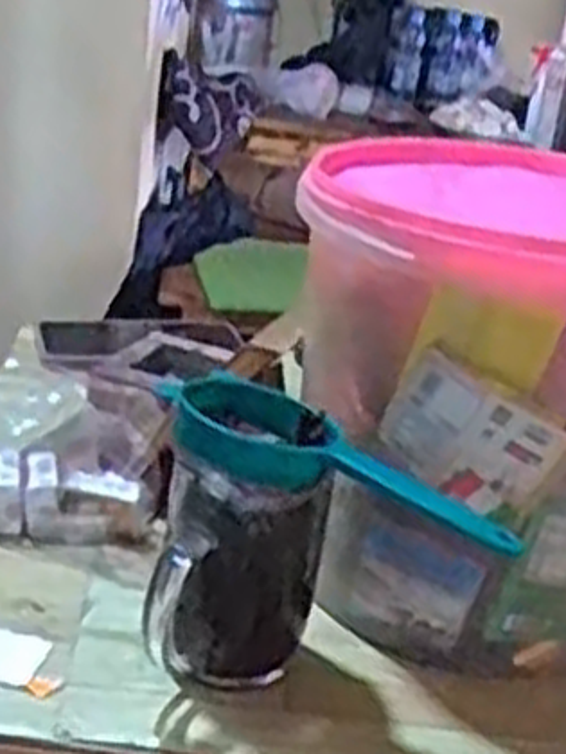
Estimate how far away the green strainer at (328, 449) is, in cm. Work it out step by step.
Opposite edges: (163, 399), (506, 529)
Real size ≈ 18.4 cm
Size in pixels = √((506 - 163)² + (529 - 399)²) = 367 px
Focal length ≈ 1330 px
Distance = focal length × real size / size in pixels = 1330 × 18.4 / 367 = 66.7 cm
